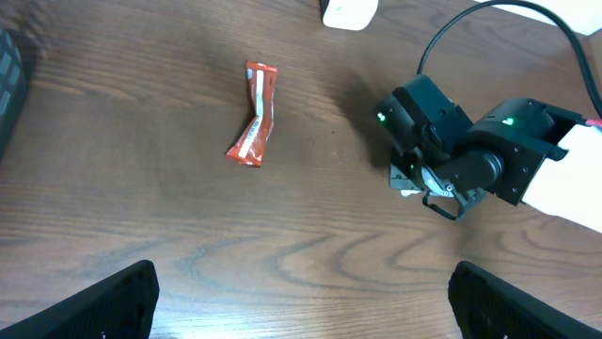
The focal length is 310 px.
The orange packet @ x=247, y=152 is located 0.350 metres from the end effector's fingertips.
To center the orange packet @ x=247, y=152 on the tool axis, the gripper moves 0.079 metres to the left and 0.095 metres down.
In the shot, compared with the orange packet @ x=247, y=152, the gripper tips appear lower.
